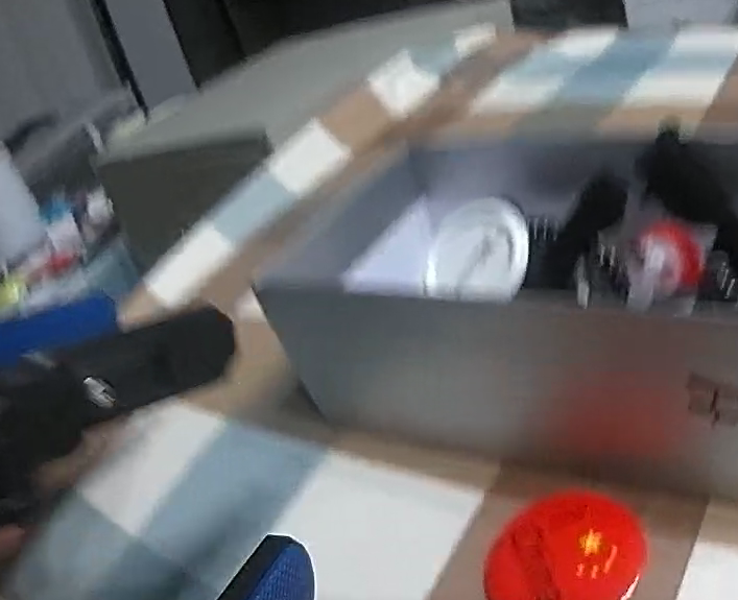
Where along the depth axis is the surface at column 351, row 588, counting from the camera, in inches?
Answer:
It's roughly 6.8 inches from the lens.
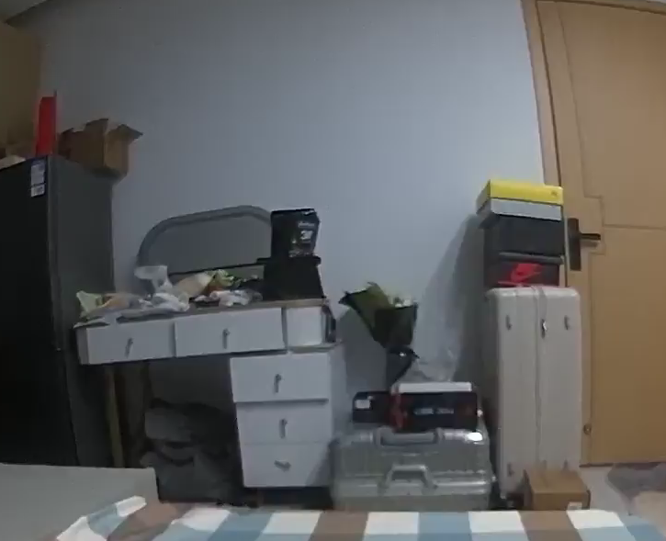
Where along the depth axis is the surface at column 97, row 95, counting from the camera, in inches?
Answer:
It's roughly 101.5 inches from the lens.
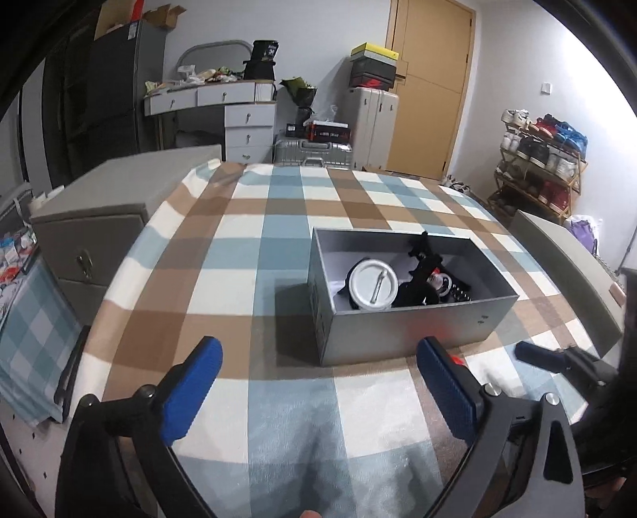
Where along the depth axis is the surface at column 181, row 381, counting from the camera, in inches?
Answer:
It's roughly 2.8 inches from the lens.
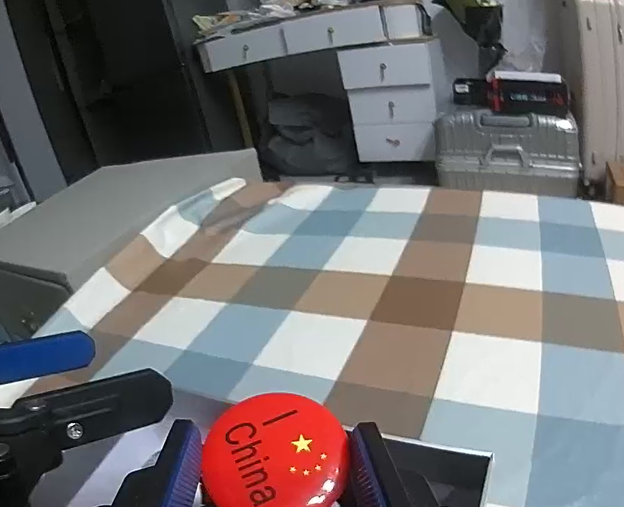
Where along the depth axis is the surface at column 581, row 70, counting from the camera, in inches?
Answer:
It's roughly 47.2 inches from the lens.
